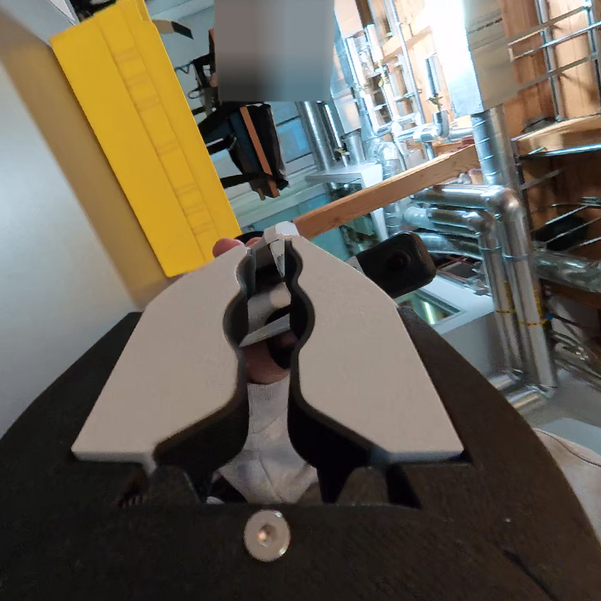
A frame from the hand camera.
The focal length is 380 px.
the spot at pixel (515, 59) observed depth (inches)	117
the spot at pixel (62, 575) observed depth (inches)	2
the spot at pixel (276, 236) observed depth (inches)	7
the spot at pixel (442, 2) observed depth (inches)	95
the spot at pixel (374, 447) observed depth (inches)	3
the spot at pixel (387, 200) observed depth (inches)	124
